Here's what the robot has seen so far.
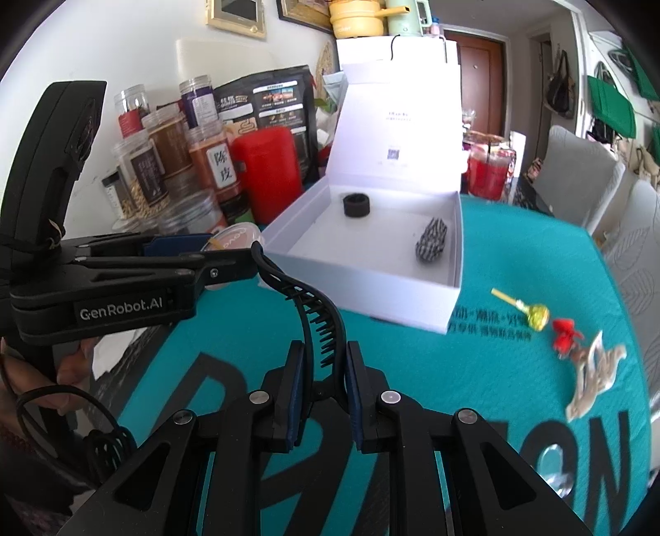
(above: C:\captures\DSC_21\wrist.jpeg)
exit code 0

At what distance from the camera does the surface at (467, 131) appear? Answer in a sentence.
The surface at (467, 131) sits about 26.0 inches away.
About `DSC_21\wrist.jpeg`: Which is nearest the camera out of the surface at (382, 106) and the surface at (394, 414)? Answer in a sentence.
That would be the surface at (394, 414).
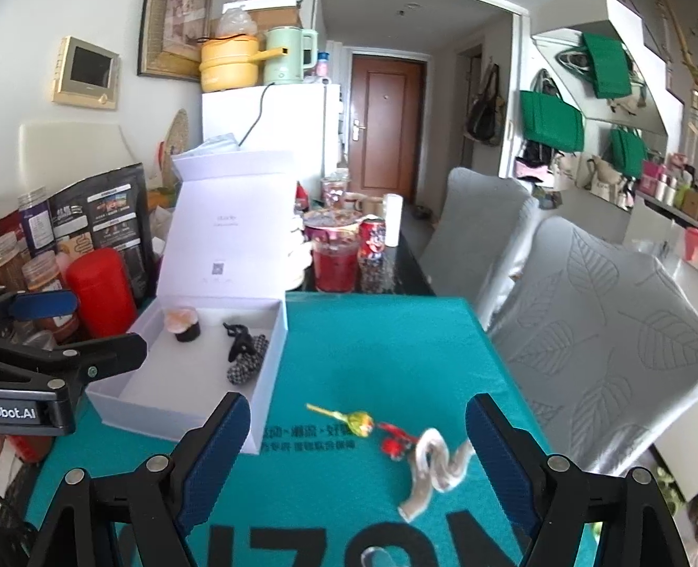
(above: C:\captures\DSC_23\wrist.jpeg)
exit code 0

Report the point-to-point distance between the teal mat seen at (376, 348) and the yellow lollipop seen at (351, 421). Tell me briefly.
Looks like 5.8 inches.
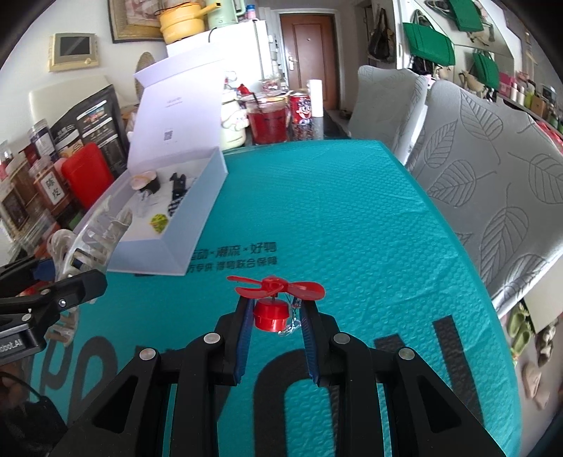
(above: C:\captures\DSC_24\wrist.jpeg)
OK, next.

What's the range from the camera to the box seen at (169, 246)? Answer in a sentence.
I'd say 7.9 inches.
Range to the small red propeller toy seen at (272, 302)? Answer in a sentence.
The depth is 4.4 inches.
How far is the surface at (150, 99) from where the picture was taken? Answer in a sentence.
Its depth is about 14.0 inches.
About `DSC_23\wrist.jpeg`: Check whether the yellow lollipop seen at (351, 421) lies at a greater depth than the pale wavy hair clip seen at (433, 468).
Yep
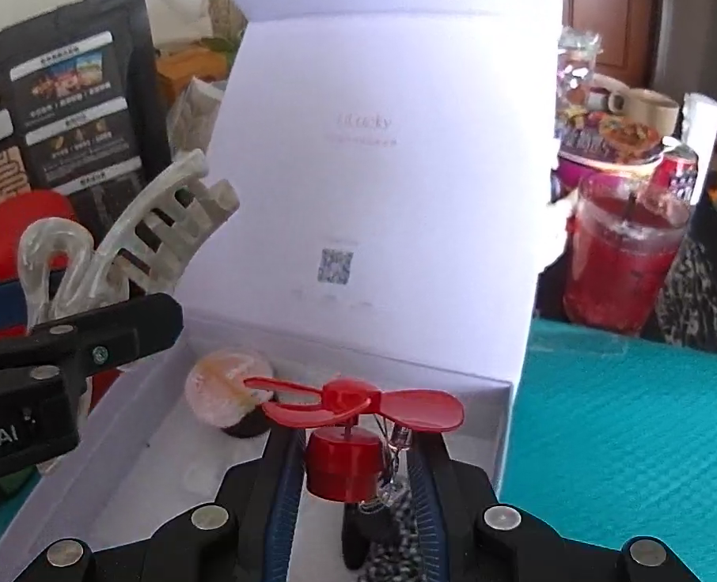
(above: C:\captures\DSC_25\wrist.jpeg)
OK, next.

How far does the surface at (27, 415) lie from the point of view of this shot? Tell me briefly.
Estimated at 3.3 inches.
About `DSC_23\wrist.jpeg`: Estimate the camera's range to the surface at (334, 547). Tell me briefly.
Maybe 8.3 inches.
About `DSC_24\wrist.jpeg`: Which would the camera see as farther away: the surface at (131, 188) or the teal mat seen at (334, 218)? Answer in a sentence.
The surface at (131, 188) lies farther out.
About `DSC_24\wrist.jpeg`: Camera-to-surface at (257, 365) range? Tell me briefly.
About 6.0 inches from the camera.
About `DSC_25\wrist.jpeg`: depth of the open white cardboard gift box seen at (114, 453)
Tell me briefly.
10.3 inches or so.
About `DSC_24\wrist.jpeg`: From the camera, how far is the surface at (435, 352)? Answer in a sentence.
Its depth is about 5.1 inches.
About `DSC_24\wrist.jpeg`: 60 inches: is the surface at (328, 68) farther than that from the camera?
Yep
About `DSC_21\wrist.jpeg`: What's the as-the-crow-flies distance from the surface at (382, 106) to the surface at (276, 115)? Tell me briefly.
About 7.9 inches apart.
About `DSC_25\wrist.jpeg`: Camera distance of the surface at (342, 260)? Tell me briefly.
Somewhere near 10.9 inches.
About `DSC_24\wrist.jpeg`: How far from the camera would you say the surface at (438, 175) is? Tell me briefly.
Approximately 13.6 inches.
